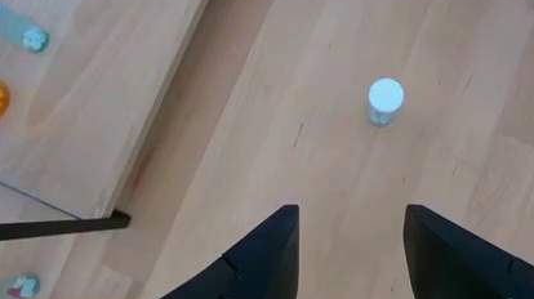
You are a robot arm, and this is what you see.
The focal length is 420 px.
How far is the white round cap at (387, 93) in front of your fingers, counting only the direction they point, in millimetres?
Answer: It's 223 millimetres.
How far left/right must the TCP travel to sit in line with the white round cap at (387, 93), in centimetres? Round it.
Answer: It comes to 5 centimetres to the right.
